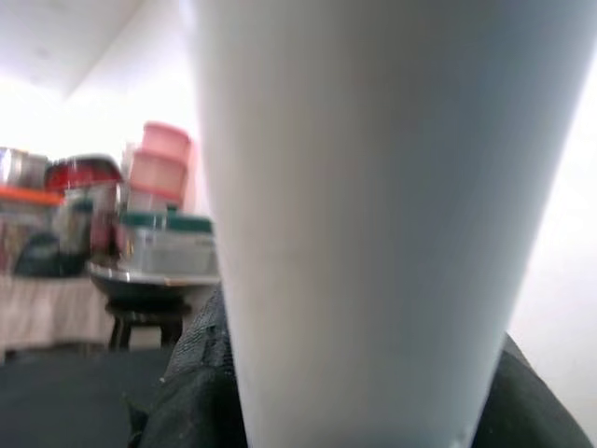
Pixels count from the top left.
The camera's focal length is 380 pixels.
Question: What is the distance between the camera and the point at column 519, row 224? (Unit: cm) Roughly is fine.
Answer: 6 centimeters

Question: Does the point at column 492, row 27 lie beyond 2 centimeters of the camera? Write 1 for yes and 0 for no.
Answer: 1

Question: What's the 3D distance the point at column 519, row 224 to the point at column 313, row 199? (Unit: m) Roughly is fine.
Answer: 0.03 meters

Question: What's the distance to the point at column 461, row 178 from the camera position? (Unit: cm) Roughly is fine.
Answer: 5 centimeters

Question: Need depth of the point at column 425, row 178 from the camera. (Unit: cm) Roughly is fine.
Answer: 5 centimeters

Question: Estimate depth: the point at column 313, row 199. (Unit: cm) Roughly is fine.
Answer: 5 centimeters

